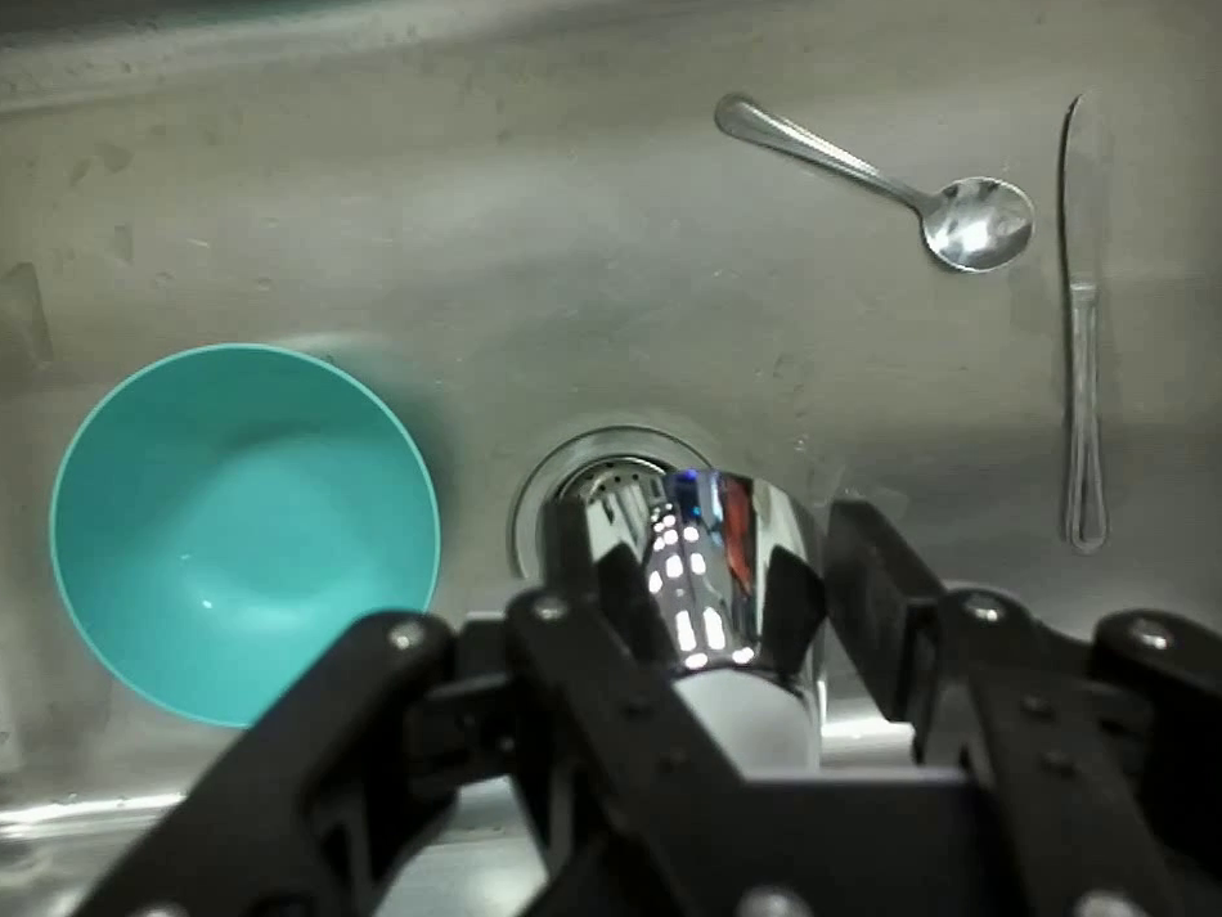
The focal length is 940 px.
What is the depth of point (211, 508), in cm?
46.5
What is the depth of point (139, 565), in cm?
44.7
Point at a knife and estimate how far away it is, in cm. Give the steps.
Position in the image: (1083, 207)
Edges: (1085, 94), (1085, 553)
Span in the image = 553 - 94 = 459 px
Physical span ≈ 22.1 cm
Distance = focal length × physical span / span in the image = 940 × 22.1 / 459 = 45.3 cm
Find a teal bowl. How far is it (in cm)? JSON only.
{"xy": [243, 497], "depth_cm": 46.7}
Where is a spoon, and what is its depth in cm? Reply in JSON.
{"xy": [974, 214], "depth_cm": 45.0}
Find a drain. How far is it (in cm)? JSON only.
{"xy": [614, 458], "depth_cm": 47.6}
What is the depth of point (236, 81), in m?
0.445
